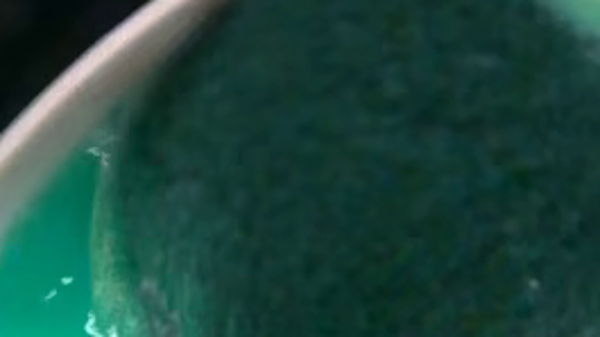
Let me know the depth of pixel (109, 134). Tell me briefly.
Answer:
Close to 8.8 centimetres.
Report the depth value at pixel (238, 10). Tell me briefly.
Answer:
Maybe 8.6 centimetres.
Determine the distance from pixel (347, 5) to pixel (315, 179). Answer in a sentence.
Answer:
I get 2.0 centimetres.
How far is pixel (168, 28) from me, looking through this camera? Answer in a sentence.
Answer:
Its depth is about 8.2 centimetres.
